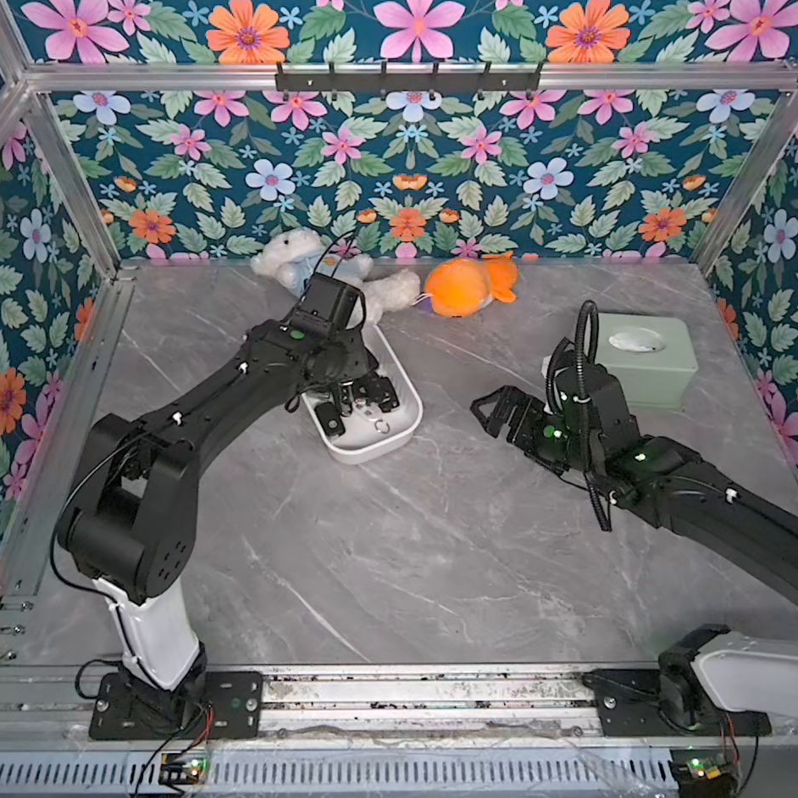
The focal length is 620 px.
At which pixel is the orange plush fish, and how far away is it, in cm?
(458, 287), 109.1 cm
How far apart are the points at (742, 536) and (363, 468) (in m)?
0.544
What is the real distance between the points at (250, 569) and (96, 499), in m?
0.428
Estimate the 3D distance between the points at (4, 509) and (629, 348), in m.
1.003
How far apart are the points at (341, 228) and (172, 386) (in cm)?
43.3
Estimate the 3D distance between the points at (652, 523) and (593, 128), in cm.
68.0
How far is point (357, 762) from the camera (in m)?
0.717
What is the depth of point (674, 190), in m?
1.137
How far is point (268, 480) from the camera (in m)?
0.942
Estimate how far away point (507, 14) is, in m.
0.890
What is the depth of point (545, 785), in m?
0.702
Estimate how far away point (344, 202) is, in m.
1.159
